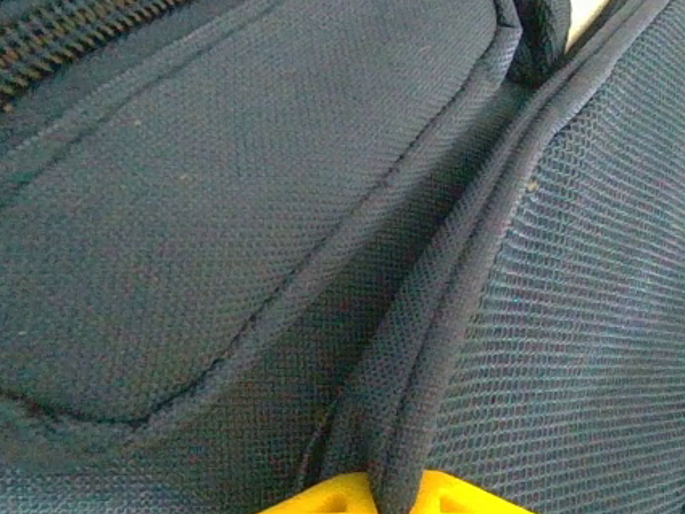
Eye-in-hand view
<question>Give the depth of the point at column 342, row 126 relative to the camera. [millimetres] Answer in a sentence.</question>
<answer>The camera sees the point at column 342, row 126 at a depth of 105 mm.</answer>
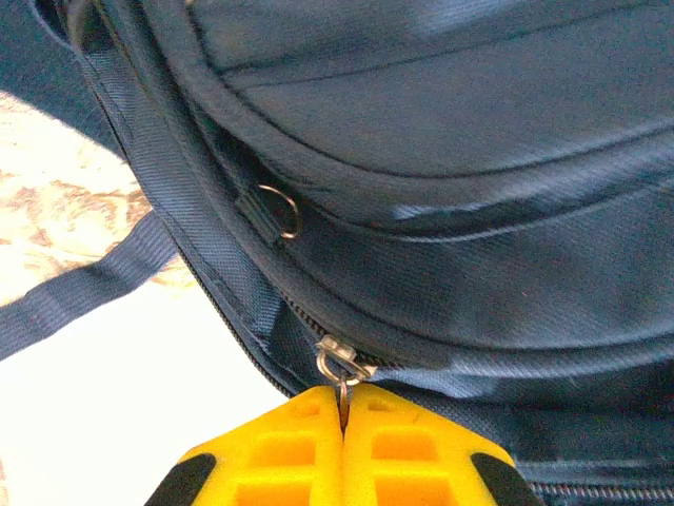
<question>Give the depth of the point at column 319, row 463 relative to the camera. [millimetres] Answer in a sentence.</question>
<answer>The camera sees the point at column 319, row 463 at a depth of 62 mm.</answer>
